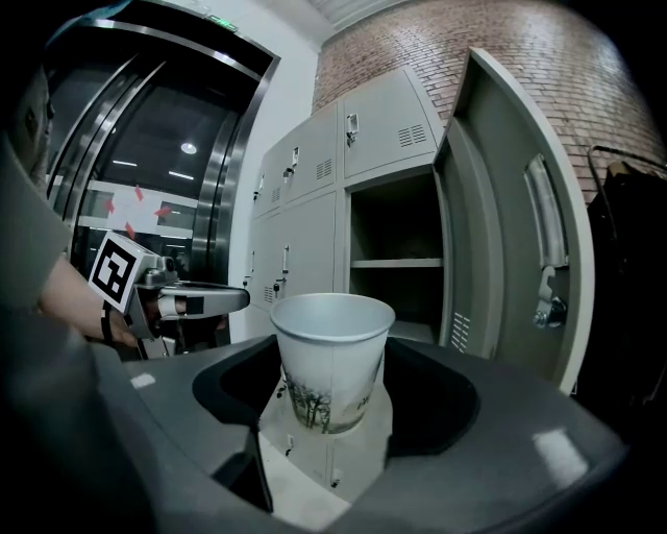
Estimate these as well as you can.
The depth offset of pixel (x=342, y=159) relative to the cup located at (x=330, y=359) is 15.2 inches.
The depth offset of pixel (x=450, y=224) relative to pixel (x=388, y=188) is -5.6 inches.
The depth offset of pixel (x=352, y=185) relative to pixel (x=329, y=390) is 14.0 inches.
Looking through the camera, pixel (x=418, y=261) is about 14.1 inches away.
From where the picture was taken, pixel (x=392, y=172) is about 13.7 inches away.
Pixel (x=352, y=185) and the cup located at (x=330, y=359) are 17.7 inches apart.
